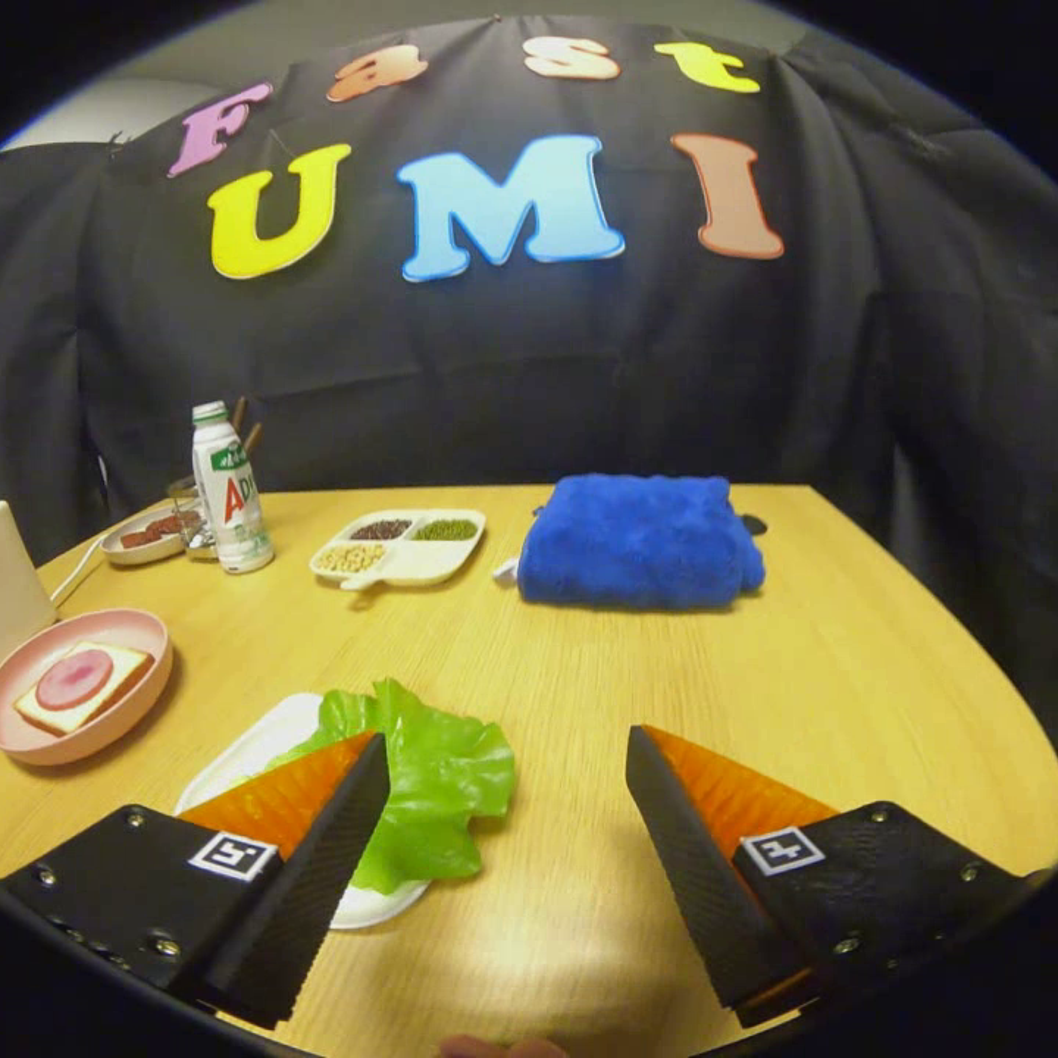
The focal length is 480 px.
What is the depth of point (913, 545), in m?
0.625
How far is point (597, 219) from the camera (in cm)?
57.5
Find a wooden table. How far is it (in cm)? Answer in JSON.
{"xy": [808, 676], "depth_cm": 25.3}
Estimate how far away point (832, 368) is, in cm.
64.0
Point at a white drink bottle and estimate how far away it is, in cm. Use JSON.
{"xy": [229, 488], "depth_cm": 44.2}
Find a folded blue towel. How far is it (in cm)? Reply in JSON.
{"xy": [638, 540], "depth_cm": 35.8}
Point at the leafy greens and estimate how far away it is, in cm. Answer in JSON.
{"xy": [425, 778], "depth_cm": 17.9}
